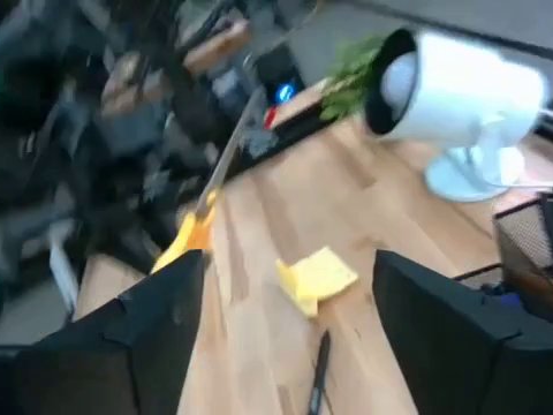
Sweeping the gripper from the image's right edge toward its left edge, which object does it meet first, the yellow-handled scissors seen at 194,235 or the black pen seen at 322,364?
the black pen

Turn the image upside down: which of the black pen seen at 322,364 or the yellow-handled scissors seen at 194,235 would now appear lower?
the yellow-handled scissors

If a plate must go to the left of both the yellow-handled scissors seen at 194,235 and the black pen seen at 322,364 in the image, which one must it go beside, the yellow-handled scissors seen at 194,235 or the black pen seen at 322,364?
the yellow-handled scissors

